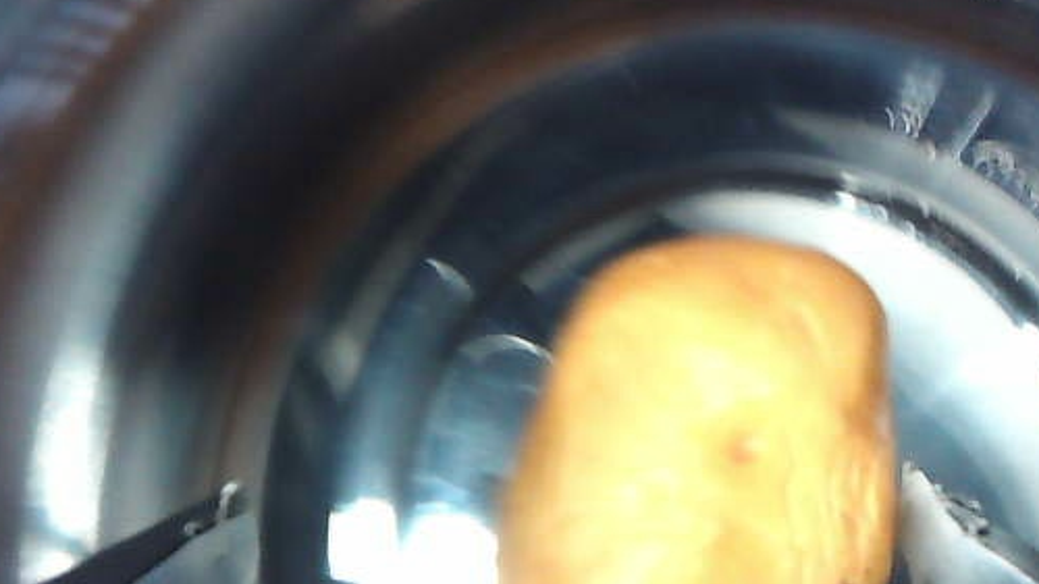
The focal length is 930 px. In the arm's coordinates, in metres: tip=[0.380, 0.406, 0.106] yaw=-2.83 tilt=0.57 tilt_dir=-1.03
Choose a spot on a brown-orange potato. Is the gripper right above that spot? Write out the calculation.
Brown-orange potato: at (705, 501)
Spot straight below the gripper: (585, 512)
Gap right in the image ≈ 0.017 m
Gap up in the image ≈ 0.002 m
Image right, in the arm's axes = (cos(yaw), sin(yaw)) = (cos(-2.83), sin(-2.83)) = (-0.952, -0.307)
Image up, in the arm's axes = (-sin(yaw), cos(yaw)) = (0.307, -0.952)
Move = gap right × image right + gap up × image up = 0.017 × (-0.952, -0.307) + 0.002 × (0.307, -0.952) = (-0.016, -0.007) m
Target = tip + move = (0.380, 0.406) + (-0.016, -0.007) = (0.364, 0.399) m
Distance to move = √((-0.016)² + (-0.007)²) = 0.017 m
Lined up (within 0.02 m)? 0.017 < 0.02, so yes
